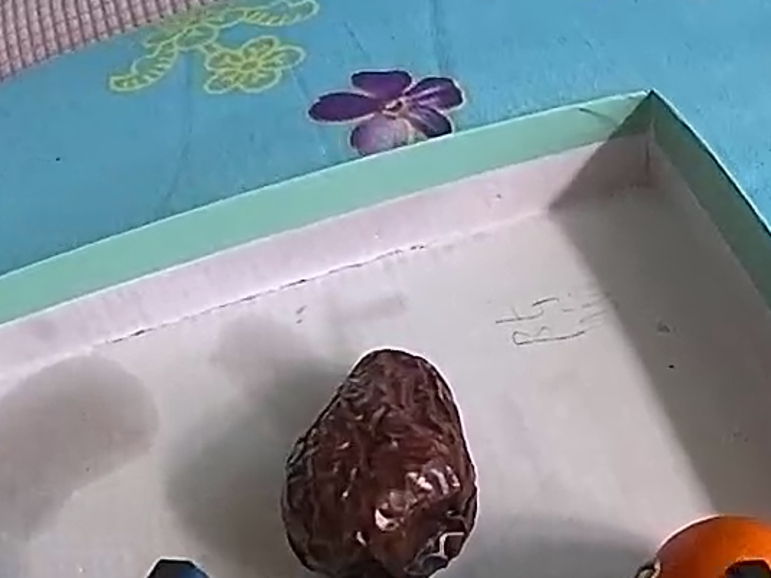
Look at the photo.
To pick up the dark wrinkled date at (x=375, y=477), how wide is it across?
3.7 cm
